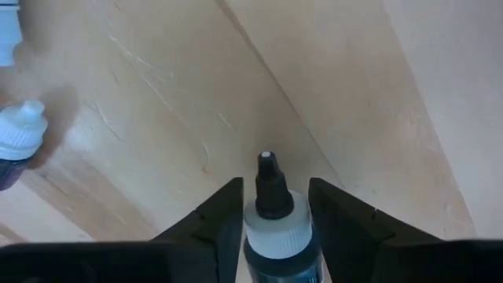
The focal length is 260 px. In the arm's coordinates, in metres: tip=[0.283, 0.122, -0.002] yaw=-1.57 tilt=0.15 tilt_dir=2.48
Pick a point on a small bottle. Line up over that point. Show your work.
Small bottle: at (281, 244)
Spot straight below the gripper: (277, 186)
Error right in the picture ≈ 0.002 m
Error up in the picture ≈ -0.007 m
Picture right, in the arm's axes = (cos(yaw), sin(yaw)) = (cos(-1.57), sin(-1.57)) = (0.001, -1.000)
Picture up, in the arm's axes = (-sin(yaw), cos(yaw)) = (1.000, 0.001)
Move = error right × picture right + error up × picture up = 0.002 × (0.001, -1.000) + (-0.007) × (1.000, 0.001) = (-0.007, -0.002) m
Goal = tip + move = (0.283, 0.122) + (-0.007, -0.002) = (0.276, 0.120) m
Distance to move = √((-0.007)² + (-0.002)²) = 0.007 m
Lined up before the move (within 0.02 m)? 0.007 < 0.02, so yes
